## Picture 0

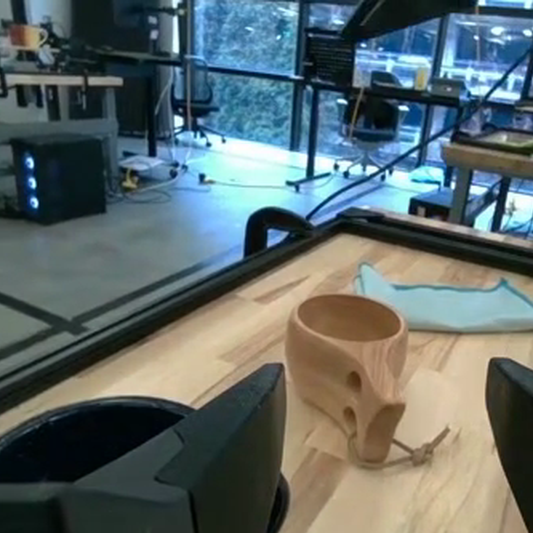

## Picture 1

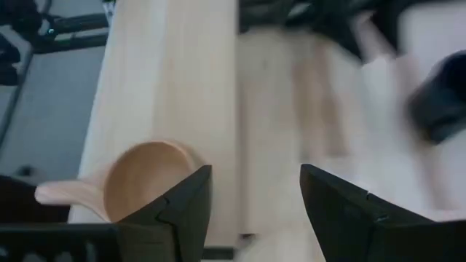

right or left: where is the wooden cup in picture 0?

right

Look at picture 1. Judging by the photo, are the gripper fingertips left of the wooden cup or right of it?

right

